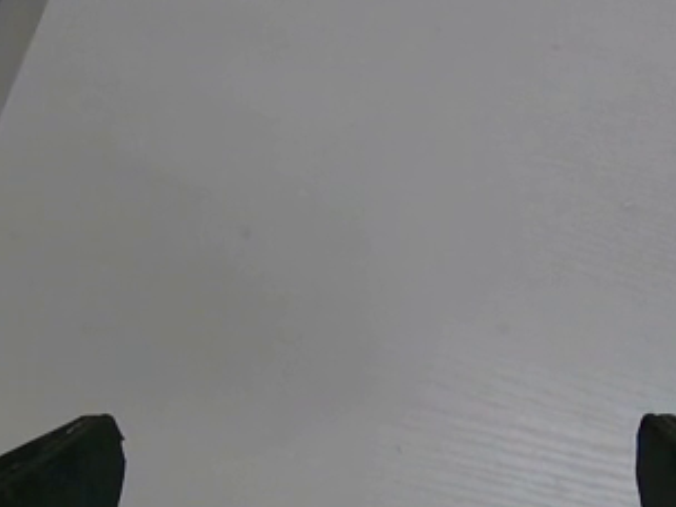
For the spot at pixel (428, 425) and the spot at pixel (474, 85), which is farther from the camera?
the spot at pixel (474, 85)
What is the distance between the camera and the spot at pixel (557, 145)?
36.1 cm
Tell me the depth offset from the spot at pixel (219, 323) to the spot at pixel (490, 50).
5.0 cm
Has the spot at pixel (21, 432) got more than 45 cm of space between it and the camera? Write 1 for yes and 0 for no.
0
